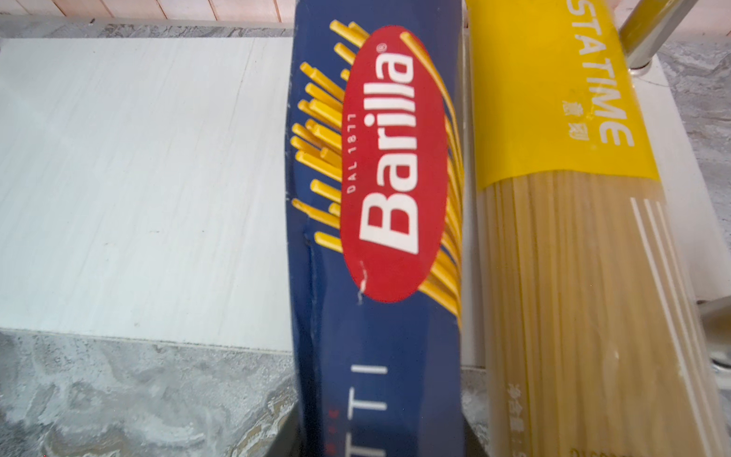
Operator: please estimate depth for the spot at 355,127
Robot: The spot at 355,127 appears at a camera distance of 0.09m.
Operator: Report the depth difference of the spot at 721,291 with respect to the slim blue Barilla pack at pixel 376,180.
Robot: Along the optical axis, the spot at 721,291 is offset behind the slim blue Barilla pack at pixel 376,180 by 0.06m.
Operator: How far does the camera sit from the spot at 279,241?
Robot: Along the camera's viewing axis, the spot at 279,241 is 0.17m out.
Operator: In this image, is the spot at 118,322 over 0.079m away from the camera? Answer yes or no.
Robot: Yes
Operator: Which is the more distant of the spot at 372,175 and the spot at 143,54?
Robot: In this photo, of the spot at 372,175 and the spot at 143,54, the more distant one is the spot at 143,54.
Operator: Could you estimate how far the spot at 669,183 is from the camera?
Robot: Looking through the camera, the spot at 669,183 is about 0.17m away.
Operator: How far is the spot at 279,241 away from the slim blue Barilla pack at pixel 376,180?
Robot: A straight line from the spot at 279,241 to the slim blue Barilla pack at pixel 376,180 would be 0.10m long.
